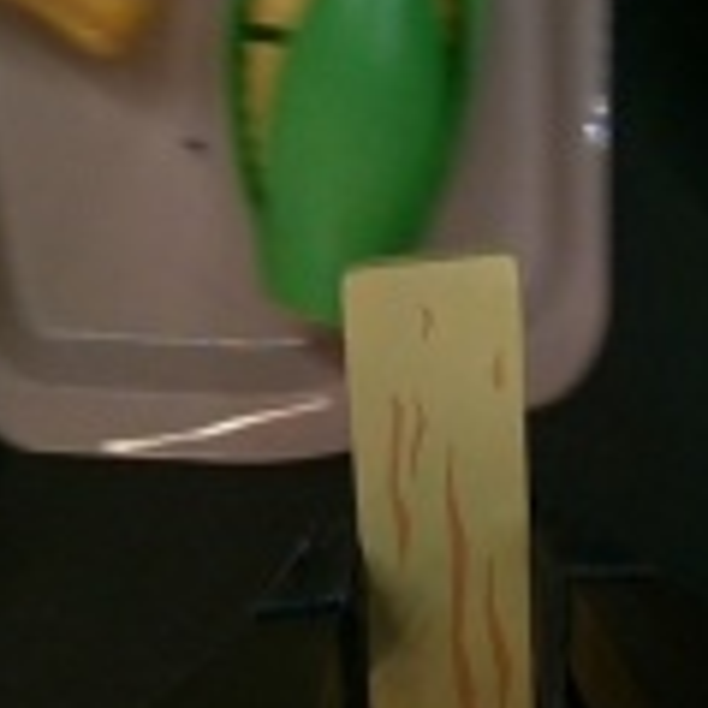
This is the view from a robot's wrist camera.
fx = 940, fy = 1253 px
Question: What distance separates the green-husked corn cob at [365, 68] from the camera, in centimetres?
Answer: 17

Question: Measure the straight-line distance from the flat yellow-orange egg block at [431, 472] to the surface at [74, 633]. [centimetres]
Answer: 15

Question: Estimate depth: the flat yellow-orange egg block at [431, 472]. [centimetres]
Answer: 12

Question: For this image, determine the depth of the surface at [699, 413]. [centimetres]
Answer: 22

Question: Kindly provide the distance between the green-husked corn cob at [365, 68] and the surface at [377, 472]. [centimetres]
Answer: 7

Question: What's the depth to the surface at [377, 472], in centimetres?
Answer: 12

